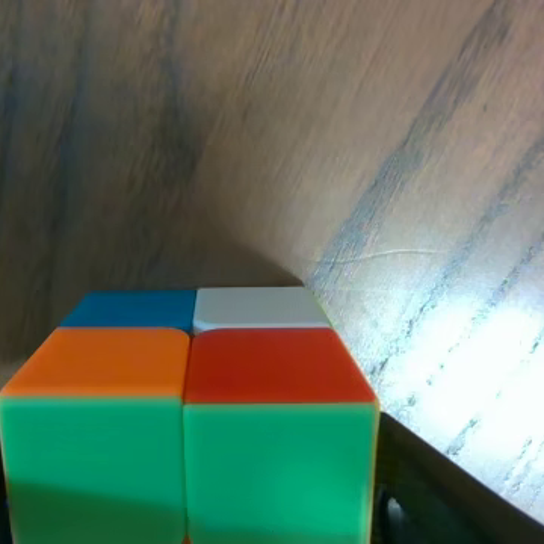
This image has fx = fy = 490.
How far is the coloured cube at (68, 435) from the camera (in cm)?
6.5
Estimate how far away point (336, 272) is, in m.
0.108
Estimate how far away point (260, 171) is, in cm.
10.3
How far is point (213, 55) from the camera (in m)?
0.098
